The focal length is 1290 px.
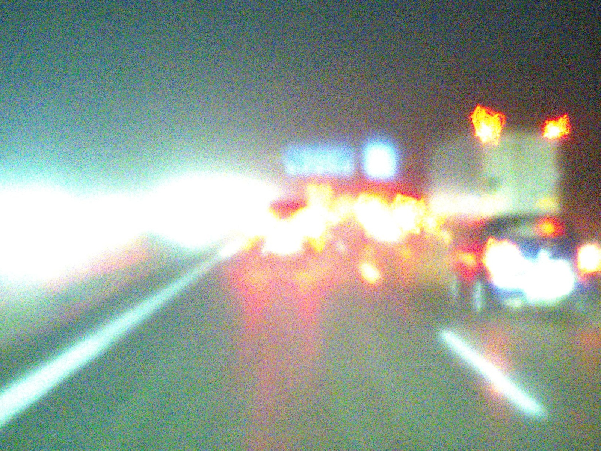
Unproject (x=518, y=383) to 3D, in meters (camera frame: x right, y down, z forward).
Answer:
(1.87, 1.34, 10.99)

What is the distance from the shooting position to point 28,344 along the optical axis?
46.0ft

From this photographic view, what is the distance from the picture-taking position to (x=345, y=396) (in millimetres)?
10619

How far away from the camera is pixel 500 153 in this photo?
40.9 meters

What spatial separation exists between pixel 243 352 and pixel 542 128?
94.9 feet

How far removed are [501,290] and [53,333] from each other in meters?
5.47

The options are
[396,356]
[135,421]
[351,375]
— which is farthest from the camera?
[396,356]

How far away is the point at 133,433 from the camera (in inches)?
342

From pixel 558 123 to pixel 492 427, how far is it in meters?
32.8

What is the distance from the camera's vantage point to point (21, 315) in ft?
48.4

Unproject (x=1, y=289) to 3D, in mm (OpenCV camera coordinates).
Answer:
(-3252, 687, 14034)

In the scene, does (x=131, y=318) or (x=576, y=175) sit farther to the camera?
(x=576, y=175)

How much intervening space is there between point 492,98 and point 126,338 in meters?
27.9

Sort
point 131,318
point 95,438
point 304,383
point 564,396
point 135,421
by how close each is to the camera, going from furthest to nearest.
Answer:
point 131,318, point 304,383, point 564,396, point 135,421, point 95,438

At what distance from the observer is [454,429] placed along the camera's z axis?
8.59 metres

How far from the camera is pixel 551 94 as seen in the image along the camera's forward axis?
1607 inches

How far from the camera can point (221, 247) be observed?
96.8 feet

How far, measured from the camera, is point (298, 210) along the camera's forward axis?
29.5 meters

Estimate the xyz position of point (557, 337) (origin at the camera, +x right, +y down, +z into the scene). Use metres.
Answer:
(3.11, 1.34, 15.57)

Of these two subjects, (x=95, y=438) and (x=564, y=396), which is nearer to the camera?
(x=95, y=438)

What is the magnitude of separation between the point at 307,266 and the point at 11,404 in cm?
1982

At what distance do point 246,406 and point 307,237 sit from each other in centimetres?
1962
